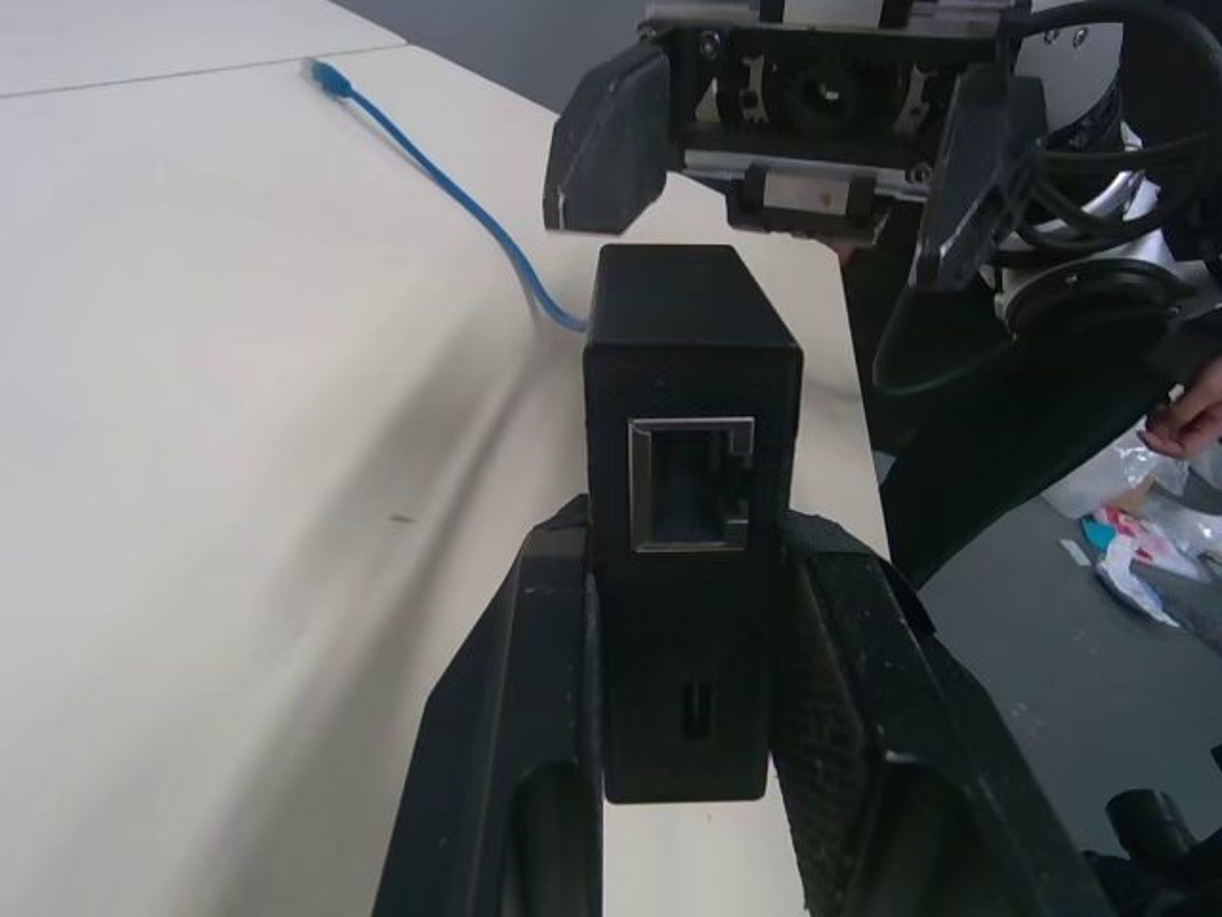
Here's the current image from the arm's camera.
Give your best guess for how wide the box is. [cm] -> Looks like 1.9 cm.
Work out how long the box is. [cm] -> Estimated 7.4 cm.
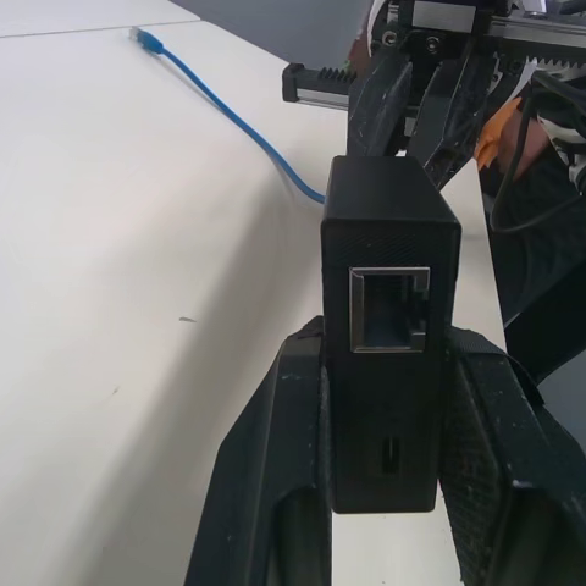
Give your best guess for how wide the small black box is. [cm] -> Looks like 1.9 cm.
Work out how long the small black box is. [cm] -> Estimated 7.3 cm.
